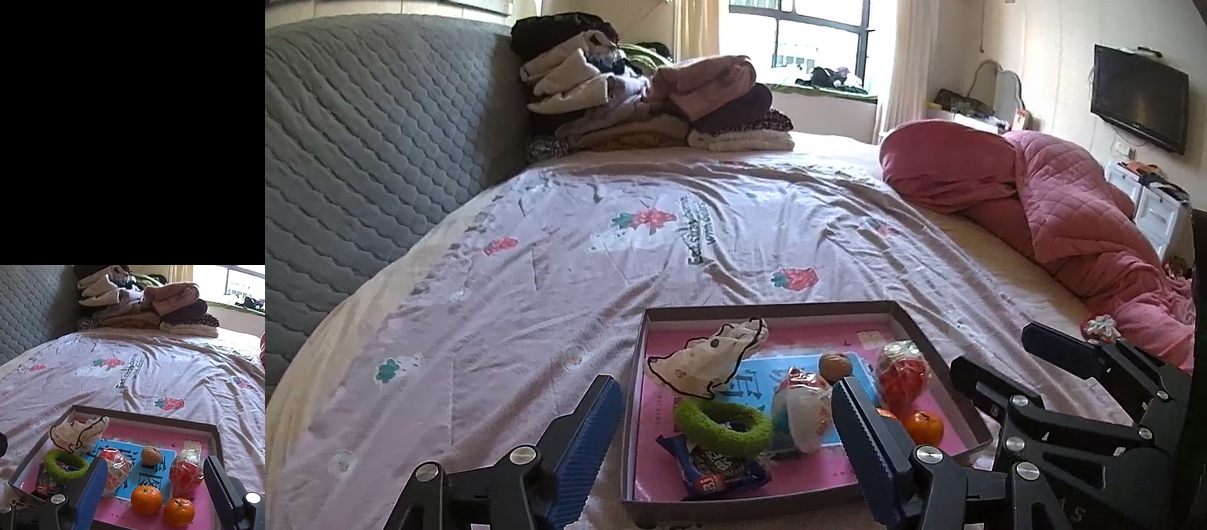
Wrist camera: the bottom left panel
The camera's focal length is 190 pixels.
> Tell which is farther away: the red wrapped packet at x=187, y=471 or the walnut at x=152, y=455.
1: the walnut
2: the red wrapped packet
1
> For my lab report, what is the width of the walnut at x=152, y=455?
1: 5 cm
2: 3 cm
2
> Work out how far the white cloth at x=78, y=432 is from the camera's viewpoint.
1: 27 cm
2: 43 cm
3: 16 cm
1
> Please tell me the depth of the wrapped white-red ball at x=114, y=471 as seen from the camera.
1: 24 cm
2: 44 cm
1
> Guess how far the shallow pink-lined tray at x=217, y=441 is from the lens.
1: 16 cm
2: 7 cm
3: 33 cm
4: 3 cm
3
